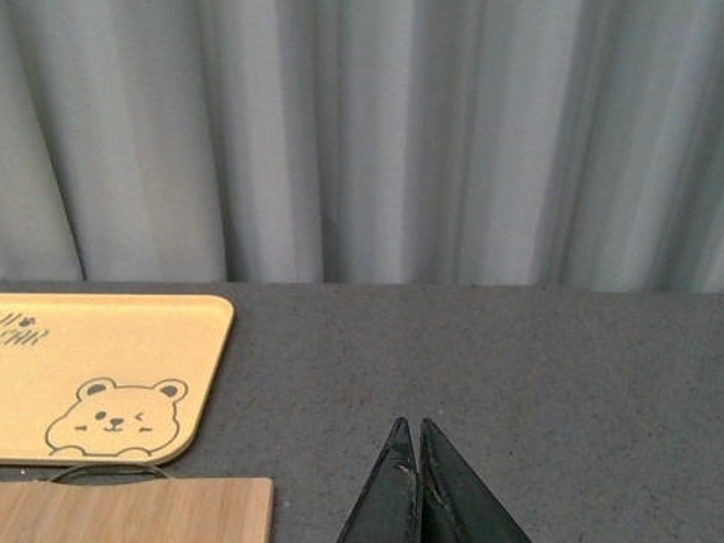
The 3D distance between the spot at pixel x=491, y=142 and the spot at pixel x=440, y=481 comes to 59 centimeters.
Measured from the camera, the spot at pixel x=67, y=416 is 48 centimeters away.
From the viewpoint of this photo, the spot at pixel x=655, y=354 is 57 centimeters away.
